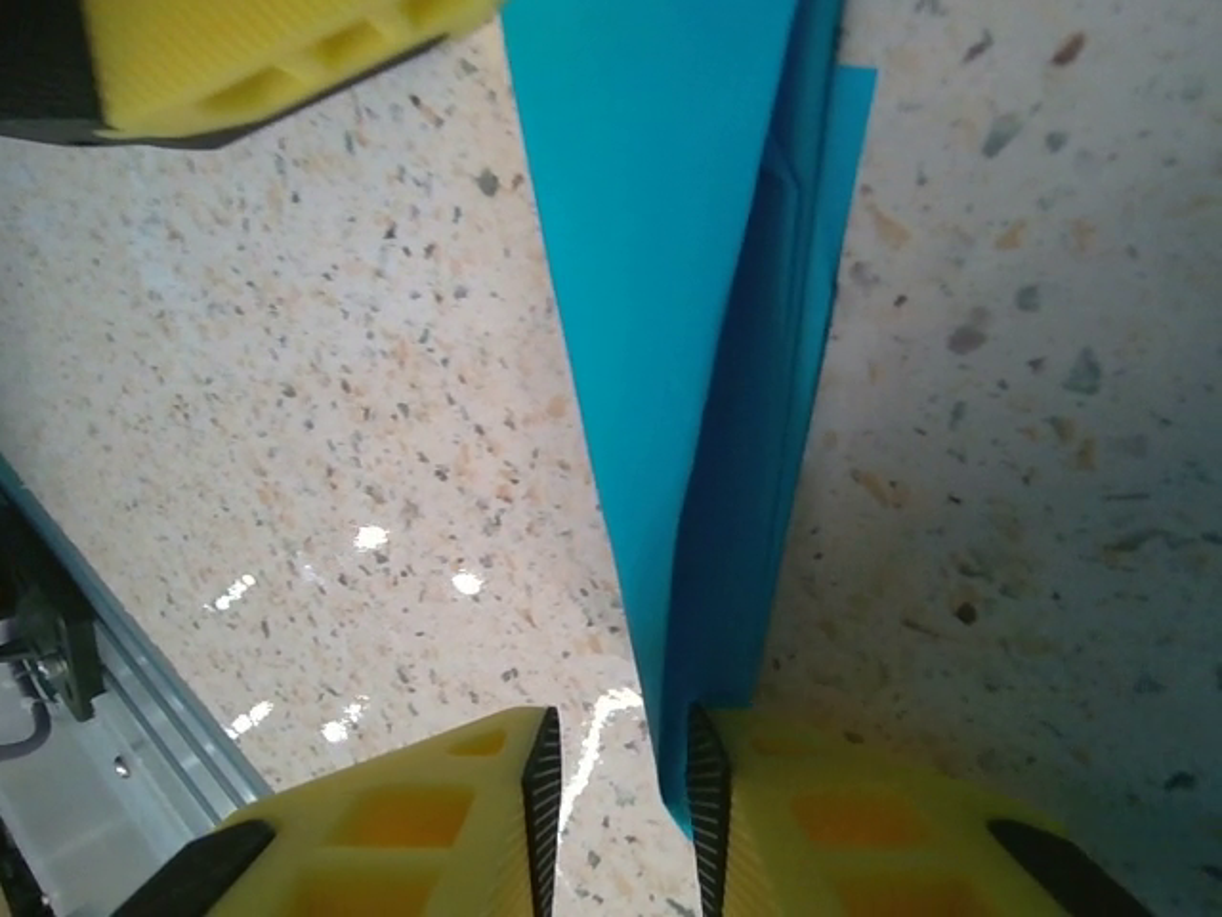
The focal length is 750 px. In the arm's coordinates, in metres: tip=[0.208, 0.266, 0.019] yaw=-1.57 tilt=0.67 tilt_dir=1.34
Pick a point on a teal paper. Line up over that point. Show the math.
Teal paper: at (694, 128)
Going straight down, the gripper lands at: (660, 713)
Gap right in the picture ≈ 0.003 m
Gap up in the picture ≈ 0.071 m
Picture right, in the arm's axes = (cos(yaw), sin(yaw)) = (cos(-1.57), sin(-1.57)) = (0.001, -1.000)
Picture up, in the arm's axes = (-sin(yaw), cos(yaw)) = (1.000, 0.001)
Move = gap right · picture right + gap up · picture up = 0.003 · (0.001, -1.000) + 0.071 · (1.000, 0.001) = (0.071, -0.003) m
New position = tip + move = (0.208, 0.266) + (0.071, -0.003) = (0.279, 0.263) m
Distance to move = √(0.071² + (-0.003)²) = 0.071 m
Lined up already (within 0.02 m)? 0.071 ≥ 0.02, so no
